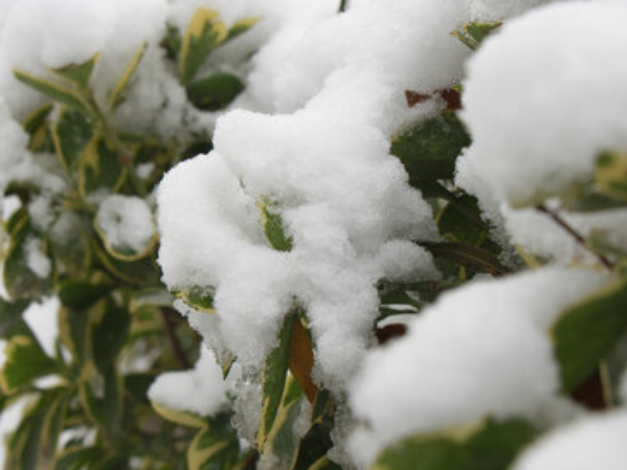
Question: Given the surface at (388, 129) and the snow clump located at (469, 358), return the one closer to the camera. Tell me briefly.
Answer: The snow clump located at (469, 358).

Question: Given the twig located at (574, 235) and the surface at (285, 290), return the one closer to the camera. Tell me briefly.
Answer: The twig located at (574, 235).

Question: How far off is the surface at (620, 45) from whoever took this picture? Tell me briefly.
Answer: 29.1 centimeters or so.

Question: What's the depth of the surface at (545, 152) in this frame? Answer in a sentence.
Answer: I'd say 28.6 centimeters.

